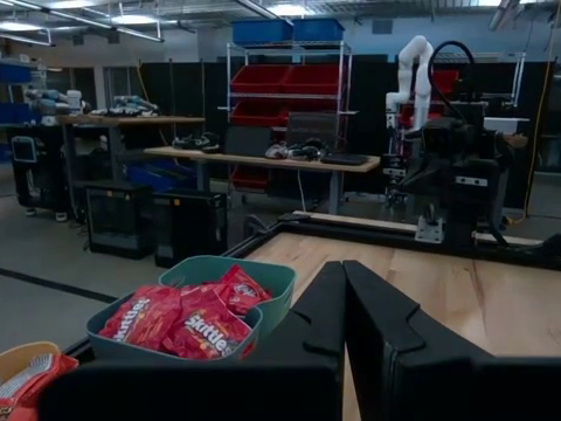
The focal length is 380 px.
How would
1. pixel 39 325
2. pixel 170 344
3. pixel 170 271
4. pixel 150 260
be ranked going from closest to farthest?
1. pixel 170 344
2. pixel 170 271
3. pixel 39 325
4. pixel 150 260

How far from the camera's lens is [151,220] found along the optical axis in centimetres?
291.2

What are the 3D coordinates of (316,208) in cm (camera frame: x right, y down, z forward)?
(29.2, -1.4, 304.0)

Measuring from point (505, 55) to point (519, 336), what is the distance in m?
4.49

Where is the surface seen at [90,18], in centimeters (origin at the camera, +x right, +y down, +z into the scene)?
(-241.5, -245.6, 497.8)

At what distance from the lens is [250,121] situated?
3.82 m

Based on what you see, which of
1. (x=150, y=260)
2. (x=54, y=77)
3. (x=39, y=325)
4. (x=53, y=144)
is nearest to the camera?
(x=39, y=325)

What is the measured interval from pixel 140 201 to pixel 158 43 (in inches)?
123.98

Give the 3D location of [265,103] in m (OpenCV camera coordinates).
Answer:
(-0.140, -1.080, 3.855)

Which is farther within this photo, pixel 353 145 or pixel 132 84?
pixel 132 84

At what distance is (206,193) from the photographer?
2674 millimetres

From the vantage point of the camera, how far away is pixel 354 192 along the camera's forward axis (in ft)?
12.51

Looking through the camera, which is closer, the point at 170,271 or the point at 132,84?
the point at 170,271

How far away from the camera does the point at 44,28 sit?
5.06m

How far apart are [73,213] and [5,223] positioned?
0.53m

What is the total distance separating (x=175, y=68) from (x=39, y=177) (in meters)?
1.96

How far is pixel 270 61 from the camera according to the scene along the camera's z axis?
410.7cm

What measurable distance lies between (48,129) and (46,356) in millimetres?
3963

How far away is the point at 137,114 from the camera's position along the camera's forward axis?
3804 mm

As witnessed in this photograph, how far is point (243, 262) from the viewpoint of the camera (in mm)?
507

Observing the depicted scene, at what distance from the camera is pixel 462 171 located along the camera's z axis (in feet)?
1.86

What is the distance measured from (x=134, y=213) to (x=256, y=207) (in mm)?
1430

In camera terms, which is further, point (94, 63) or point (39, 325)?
point (94, 63)
